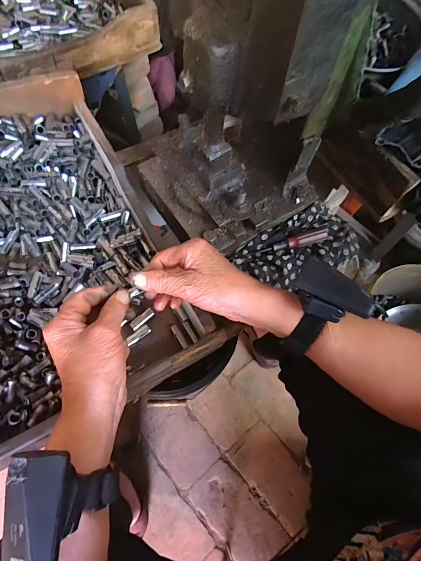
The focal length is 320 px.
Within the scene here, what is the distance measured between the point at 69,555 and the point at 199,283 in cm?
22.6

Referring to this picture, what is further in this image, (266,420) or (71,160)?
(266,420)

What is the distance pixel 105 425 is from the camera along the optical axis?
0.248 m

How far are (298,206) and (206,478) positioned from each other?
595 mm

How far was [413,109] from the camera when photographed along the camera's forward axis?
0.369 metres

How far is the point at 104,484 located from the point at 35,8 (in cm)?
86.0

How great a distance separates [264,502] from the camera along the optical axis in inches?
26.29

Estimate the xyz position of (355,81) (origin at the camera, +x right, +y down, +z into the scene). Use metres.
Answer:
(0.181, -0.248, 0.417)

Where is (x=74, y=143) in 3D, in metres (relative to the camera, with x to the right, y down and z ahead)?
(-0.212, -0.212, 0.509)

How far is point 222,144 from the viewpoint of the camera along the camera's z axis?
435mm

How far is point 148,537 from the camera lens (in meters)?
0.621

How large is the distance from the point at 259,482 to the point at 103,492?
0.569 m

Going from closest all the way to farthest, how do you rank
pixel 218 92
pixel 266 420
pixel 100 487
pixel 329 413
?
1. pixel 100 487
2. pixel 218 92
3. pixel 329 413
4. pixel 266 420

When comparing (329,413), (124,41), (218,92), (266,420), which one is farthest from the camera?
(266,420)

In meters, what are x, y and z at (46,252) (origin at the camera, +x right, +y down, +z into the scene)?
(-0.243, -0.040, 0.473)

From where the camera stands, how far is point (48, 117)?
539 mm

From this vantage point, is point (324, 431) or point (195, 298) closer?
point (195, 298)

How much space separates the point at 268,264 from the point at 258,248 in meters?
0.040

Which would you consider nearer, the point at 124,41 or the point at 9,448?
the point at 9,448

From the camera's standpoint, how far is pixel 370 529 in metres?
0.300

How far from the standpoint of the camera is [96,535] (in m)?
0.221

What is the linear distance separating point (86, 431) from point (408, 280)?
75.0 cm

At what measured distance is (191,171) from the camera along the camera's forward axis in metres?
0.488
